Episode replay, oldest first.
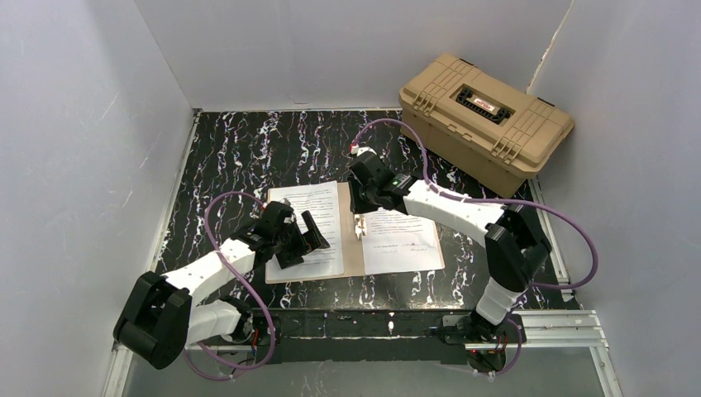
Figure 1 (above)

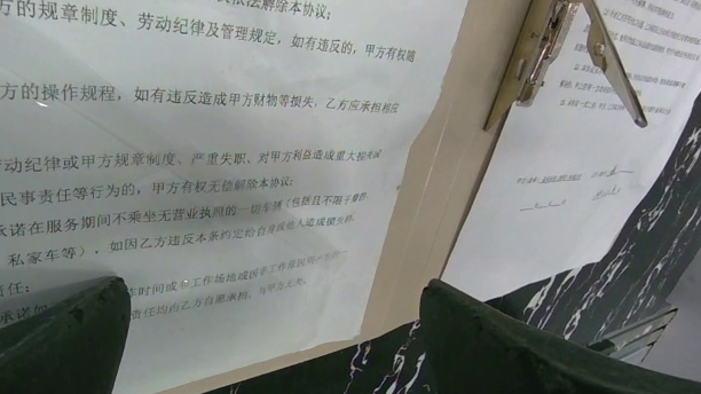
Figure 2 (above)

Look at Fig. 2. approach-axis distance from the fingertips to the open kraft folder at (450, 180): 3 in
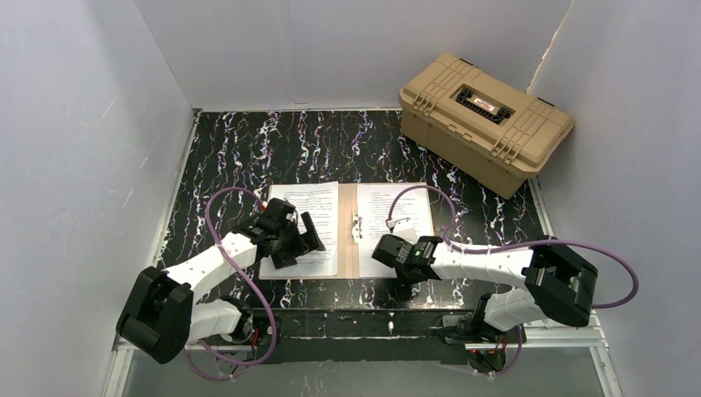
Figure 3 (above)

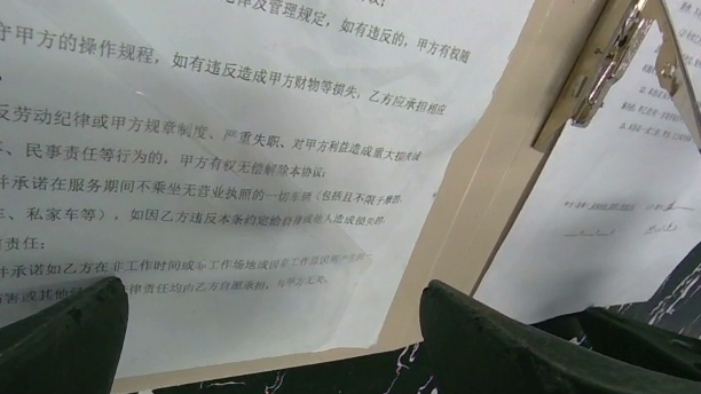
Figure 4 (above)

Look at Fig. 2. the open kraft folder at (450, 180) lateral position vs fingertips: 3 in right
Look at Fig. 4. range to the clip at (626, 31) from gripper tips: 6 in
